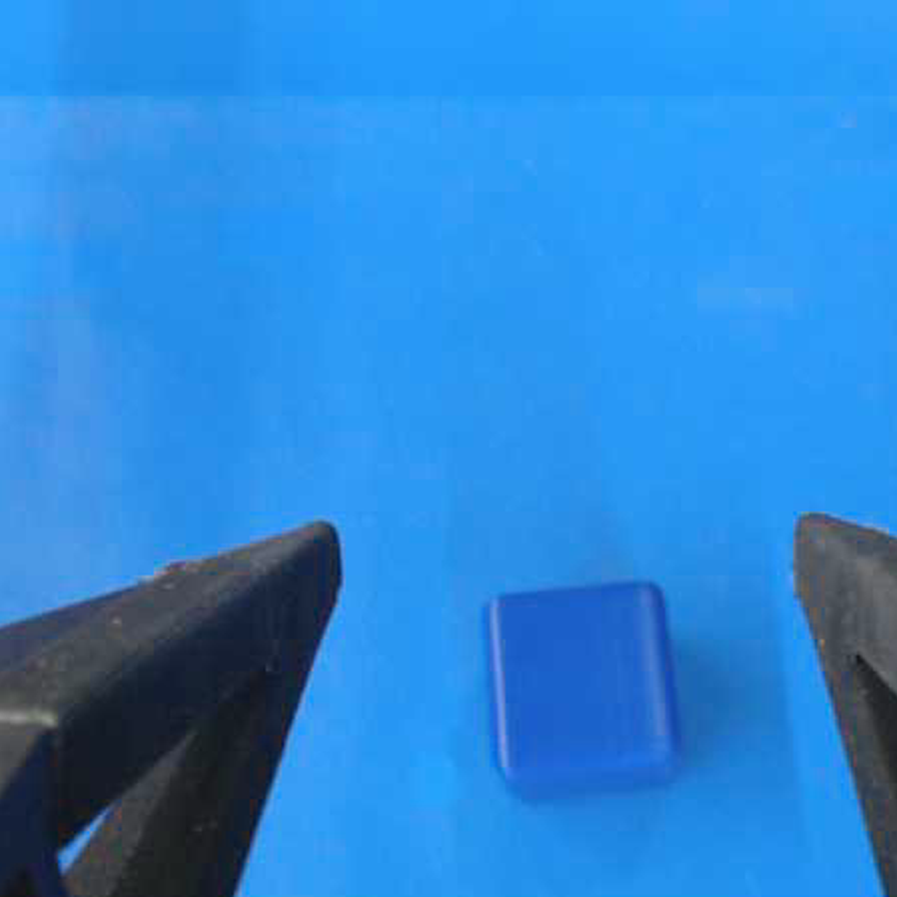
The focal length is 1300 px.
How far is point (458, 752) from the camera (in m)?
0.310
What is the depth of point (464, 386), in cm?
34.2
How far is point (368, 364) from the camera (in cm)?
34.5
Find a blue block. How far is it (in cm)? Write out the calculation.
Pixel: (580, 658)
Opposite edges: (572, 590), (592, 789)
Size in pixels = sqrt((592 - 572)^2 + (789 - 590)^2) = 200 px
True size: about 4.2 cm
Distance = focal length * true size / size in pixels = 1300 * 4.2 / 200 = 27.3 cm
